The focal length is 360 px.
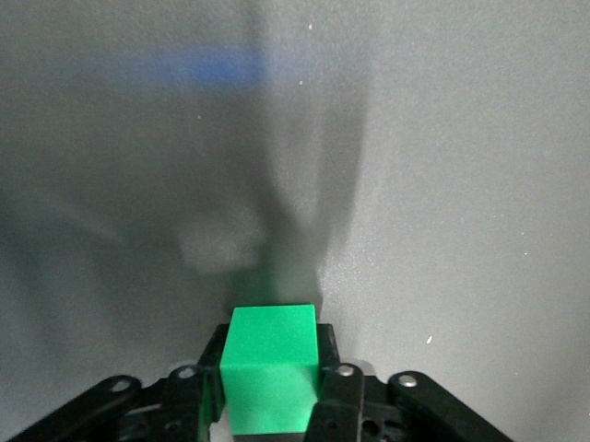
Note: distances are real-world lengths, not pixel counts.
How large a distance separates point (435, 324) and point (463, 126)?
0.101m

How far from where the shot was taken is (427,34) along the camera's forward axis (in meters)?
0.112

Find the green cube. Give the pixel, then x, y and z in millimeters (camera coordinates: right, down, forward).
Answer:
(270, 369), at (-10, 51, 125)

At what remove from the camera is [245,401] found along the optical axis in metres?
0.130

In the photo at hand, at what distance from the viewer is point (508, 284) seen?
17.3cm

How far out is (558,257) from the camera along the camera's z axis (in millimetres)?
169

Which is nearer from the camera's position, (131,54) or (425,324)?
(131,54)

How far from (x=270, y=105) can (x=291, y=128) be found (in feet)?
0.034

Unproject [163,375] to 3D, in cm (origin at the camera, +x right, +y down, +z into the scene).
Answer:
(-6.5, 7.2, 17.1)

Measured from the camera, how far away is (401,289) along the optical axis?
0.542 feet

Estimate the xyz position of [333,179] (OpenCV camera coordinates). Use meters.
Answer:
(0.013, -0.017, 0.133)

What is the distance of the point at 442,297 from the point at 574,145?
3.29 inches

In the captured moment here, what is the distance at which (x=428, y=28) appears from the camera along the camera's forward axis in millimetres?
111

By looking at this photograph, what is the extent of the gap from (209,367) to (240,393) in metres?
0.016

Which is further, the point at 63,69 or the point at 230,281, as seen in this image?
the point at 230,281

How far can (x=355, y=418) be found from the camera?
0.087 meters

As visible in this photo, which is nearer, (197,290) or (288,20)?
(288,20)

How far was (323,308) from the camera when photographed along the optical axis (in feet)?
0.539
